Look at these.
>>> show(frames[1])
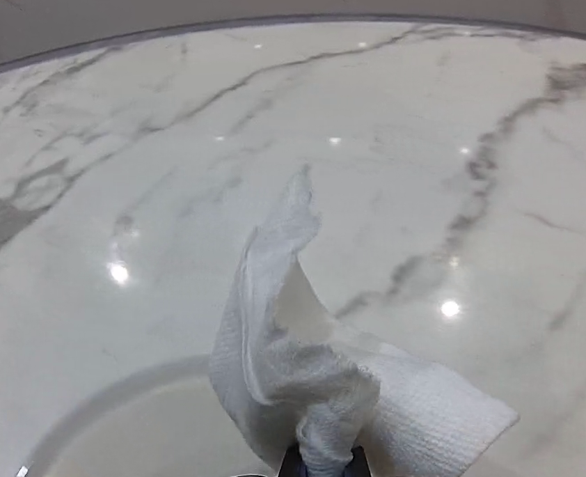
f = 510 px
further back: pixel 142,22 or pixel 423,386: pixel 142,22
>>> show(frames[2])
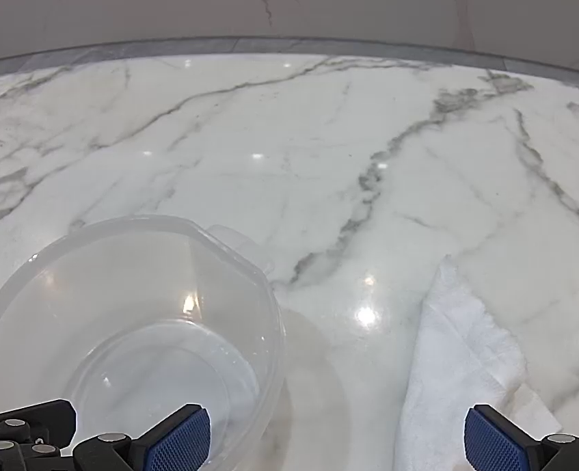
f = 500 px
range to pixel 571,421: 25 centimeters
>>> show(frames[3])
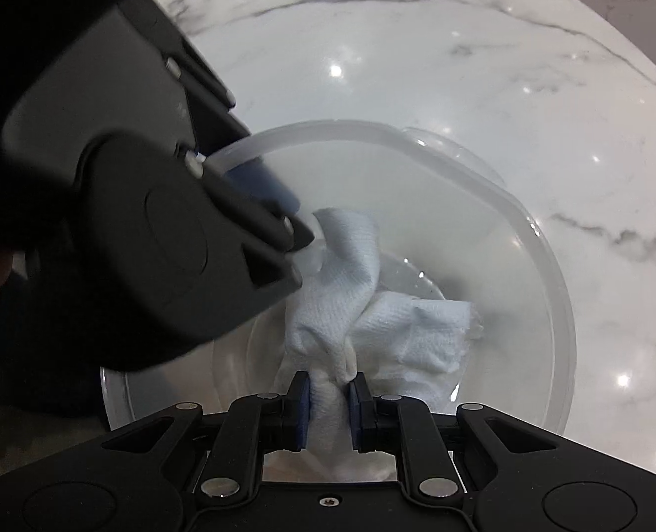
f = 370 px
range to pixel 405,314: 14 centimeters
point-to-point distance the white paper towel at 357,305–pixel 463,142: 15 centimeters
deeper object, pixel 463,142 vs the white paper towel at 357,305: pixel 463,142
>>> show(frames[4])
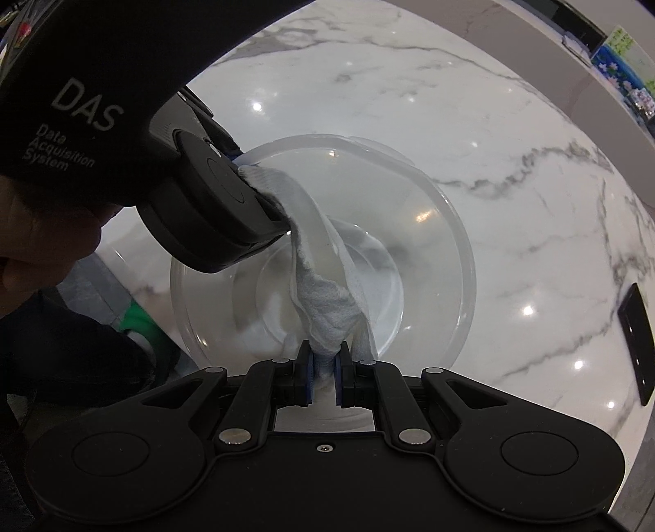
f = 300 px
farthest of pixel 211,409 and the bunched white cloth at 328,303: the bunched white cloth at 328,303
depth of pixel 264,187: 12 centimeters
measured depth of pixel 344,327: 12 centimeters
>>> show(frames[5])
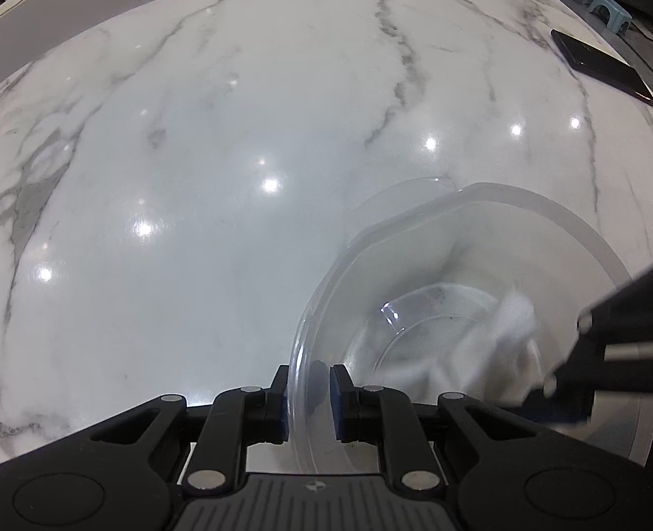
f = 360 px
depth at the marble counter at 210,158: 23 centimeters
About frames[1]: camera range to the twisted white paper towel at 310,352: 11 centimeters
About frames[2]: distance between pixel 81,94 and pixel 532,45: 128 centimeters
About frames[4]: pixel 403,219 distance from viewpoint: 24 centimeters
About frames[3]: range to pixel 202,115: 12 centimeters
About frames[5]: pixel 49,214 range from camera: 21 centimeters
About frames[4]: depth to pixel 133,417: 6 centimeters
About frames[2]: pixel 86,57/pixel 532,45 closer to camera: pixel 532,45
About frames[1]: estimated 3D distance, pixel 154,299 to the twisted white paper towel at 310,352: 20 centimeters
